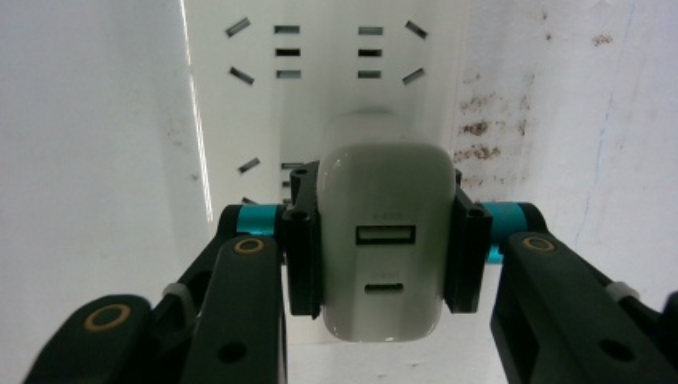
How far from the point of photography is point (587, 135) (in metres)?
0.16

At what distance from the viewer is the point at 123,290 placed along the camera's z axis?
0.524 ft

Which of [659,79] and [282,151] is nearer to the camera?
[282,151]

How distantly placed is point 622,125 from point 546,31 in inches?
2.34

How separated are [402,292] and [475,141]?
0.09 metres

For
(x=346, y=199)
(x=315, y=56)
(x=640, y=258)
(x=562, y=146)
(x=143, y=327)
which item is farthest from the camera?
(x=640, y=258)

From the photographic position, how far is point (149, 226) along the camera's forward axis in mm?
151

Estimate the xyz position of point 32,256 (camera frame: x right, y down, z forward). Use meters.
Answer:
(-0.133, 0.028, 0.151)

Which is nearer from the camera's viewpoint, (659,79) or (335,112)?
(335,112)

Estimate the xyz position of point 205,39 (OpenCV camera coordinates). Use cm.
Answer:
(-3.9, -4.4, 10.1)

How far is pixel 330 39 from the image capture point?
104 mm

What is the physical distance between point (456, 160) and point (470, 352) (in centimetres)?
11.2

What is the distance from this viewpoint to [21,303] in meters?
0.16

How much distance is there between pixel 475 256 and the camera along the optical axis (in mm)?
83

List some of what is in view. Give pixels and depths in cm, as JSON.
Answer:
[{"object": "white USB charger", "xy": [384, 240], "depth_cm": 8.3}]

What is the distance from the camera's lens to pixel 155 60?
5.04 inches

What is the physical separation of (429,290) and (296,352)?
0.12 meters

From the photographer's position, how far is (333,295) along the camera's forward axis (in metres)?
0.09
